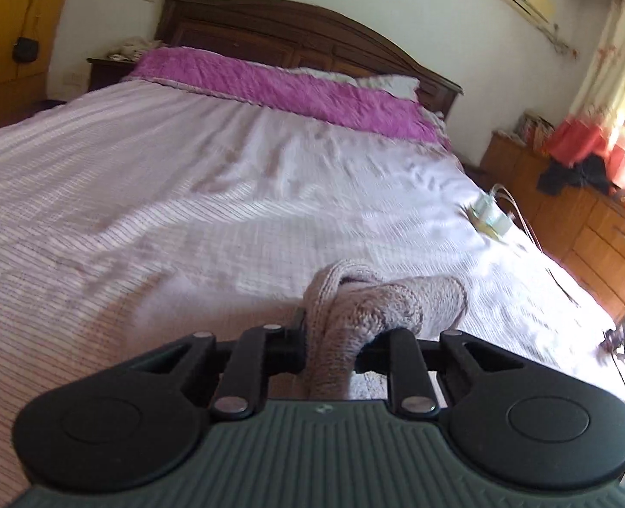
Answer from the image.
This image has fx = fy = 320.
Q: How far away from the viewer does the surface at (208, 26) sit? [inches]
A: roughly 60.4 in
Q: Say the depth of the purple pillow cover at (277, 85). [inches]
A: roughly 52.2 in
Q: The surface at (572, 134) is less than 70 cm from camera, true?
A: no
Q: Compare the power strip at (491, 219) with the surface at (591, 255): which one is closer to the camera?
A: the power strip at (491, 219)
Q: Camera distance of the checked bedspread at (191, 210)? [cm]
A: roughly 40.4 cm
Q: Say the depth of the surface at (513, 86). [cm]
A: roughly 195.0 cm
